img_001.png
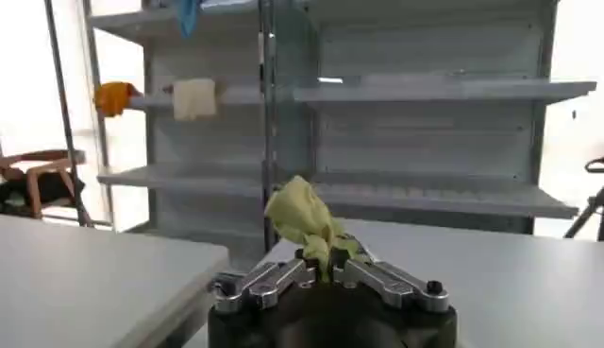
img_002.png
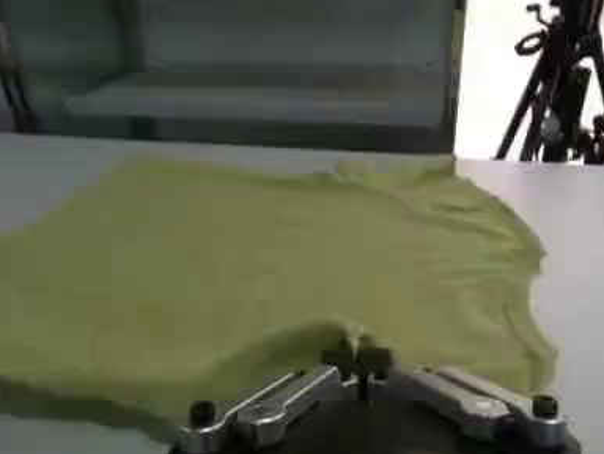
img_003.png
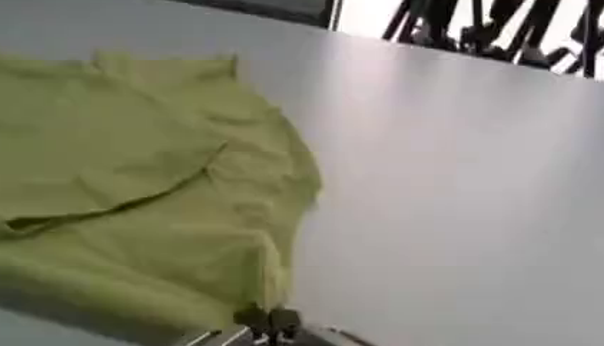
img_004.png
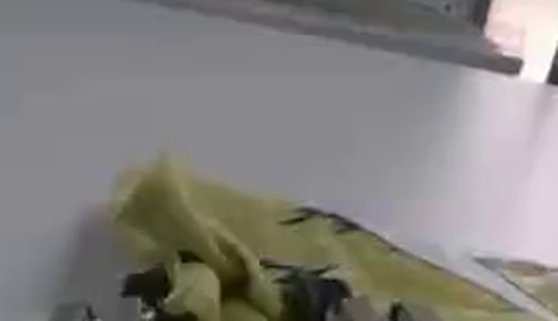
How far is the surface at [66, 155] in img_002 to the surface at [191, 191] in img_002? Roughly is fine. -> about 25 cm
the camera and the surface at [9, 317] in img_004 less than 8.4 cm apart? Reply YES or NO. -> NO
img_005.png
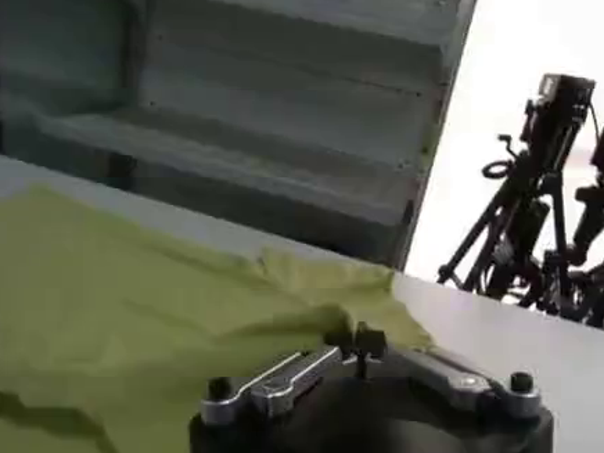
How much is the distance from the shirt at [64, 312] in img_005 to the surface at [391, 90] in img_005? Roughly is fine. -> about 105 cm
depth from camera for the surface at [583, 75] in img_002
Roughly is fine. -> about 97 cm
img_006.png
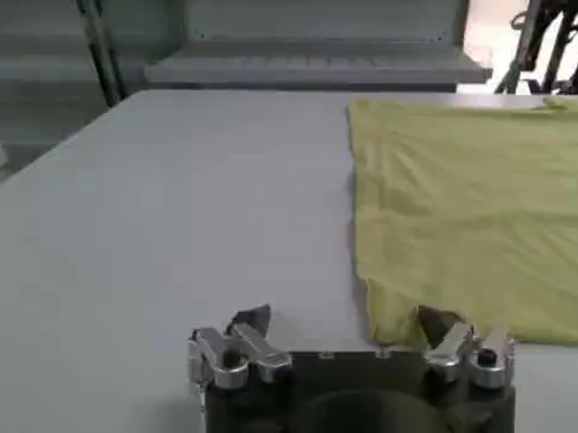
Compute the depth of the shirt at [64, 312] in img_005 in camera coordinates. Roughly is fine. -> about 36 cm
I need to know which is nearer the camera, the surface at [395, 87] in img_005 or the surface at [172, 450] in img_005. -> the surface at [172, 450] in img_005
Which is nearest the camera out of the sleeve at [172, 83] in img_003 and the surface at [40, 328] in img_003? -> the surface at [40, 328] in img_003
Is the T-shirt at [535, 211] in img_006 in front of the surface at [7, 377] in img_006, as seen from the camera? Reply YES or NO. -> NO
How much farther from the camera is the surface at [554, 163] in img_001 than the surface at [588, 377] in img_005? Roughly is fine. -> 88 cm
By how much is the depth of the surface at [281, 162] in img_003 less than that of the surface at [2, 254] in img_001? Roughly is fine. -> 15 cm
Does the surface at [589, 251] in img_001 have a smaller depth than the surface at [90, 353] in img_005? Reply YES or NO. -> NO
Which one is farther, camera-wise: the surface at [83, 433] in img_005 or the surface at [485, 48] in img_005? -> the surface at [485, 48] in img_005
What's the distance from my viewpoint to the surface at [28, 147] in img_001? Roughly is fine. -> about 236 cm
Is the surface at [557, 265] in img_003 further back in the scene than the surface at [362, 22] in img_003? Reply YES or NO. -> NO
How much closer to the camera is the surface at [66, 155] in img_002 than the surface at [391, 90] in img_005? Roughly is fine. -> 46 cm
